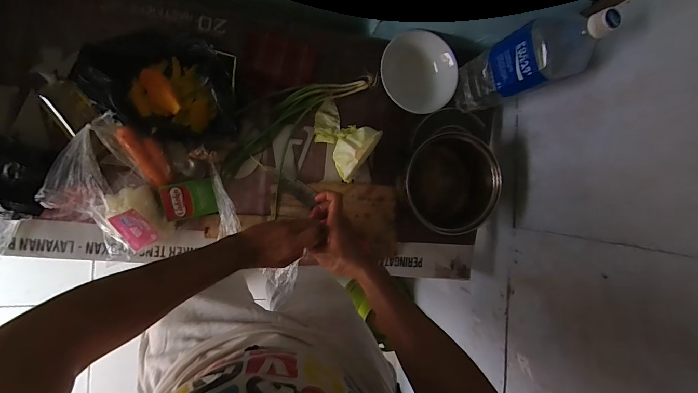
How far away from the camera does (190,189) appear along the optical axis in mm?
592

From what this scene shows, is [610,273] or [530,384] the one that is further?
[530,384]

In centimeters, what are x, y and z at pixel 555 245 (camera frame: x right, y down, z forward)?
(37.5, 8.8, 59.5)

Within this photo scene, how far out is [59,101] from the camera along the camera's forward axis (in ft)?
1.746

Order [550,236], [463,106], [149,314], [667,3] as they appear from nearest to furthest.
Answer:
[149,314] < [667,3] < [550,236] < [463,106]

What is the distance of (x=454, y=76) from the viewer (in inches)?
25.51

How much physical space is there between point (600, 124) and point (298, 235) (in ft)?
1.634

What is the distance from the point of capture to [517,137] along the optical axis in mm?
715

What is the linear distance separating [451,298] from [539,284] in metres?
0.325

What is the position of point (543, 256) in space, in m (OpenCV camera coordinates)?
(0.368, 0.113, 0.622)

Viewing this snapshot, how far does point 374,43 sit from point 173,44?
0.391m

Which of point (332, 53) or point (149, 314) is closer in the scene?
point (149, 314)

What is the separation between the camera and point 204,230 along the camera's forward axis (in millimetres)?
612

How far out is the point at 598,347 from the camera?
1.641ft

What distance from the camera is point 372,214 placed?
0.672 m

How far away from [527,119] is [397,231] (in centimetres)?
35.9

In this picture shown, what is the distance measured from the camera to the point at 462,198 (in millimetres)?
675

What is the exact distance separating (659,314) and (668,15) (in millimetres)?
386

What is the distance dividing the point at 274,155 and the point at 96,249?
14.03 inches

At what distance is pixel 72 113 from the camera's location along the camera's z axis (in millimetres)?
548

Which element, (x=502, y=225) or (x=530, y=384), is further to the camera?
(x=502, y=225)

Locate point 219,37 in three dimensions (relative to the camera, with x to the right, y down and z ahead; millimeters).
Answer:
(-238, -293, 606)

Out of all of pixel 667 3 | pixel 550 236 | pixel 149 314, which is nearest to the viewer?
pixel 149 314
